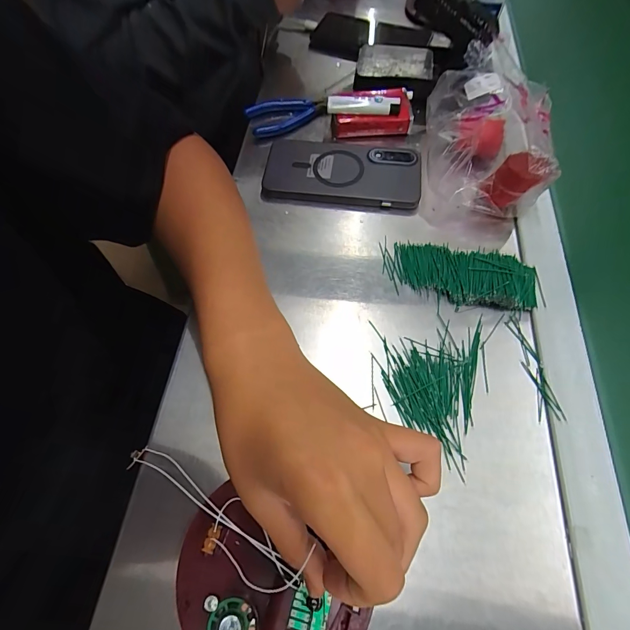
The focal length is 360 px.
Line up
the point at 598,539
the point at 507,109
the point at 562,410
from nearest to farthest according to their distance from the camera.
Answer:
the point at 598,539, the point at 562,410, the point at 507,109

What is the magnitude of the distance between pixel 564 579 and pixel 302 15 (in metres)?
0.710

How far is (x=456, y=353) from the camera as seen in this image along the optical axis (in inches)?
11.72

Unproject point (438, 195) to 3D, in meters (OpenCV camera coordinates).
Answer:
(0.122, -0.118, 0.358)

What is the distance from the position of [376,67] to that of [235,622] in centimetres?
58.8

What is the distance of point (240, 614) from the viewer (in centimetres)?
20.5

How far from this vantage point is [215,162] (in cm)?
32.4

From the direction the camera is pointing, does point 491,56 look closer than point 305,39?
Yes

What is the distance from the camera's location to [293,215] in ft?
1.213

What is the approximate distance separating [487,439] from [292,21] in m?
0.622

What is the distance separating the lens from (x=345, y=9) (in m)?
0.566

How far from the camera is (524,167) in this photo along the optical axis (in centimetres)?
32.4

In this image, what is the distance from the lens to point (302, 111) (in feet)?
1.469

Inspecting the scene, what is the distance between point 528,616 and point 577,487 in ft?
0.294

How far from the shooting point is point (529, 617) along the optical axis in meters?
0.214

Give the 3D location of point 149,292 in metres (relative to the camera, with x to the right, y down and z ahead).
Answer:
(-0.138, -0.019, 0.297)

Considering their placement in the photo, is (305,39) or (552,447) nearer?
(552,447)

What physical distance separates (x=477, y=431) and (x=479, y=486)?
0.126 ft

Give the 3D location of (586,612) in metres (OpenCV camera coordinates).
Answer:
(0.168, 0.185, 0.217)

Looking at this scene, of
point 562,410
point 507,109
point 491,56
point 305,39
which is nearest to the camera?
point 562,410

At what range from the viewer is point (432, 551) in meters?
0.231

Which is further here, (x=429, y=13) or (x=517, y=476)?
(x=429, y=13)

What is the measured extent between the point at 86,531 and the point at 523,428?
0.377 metres
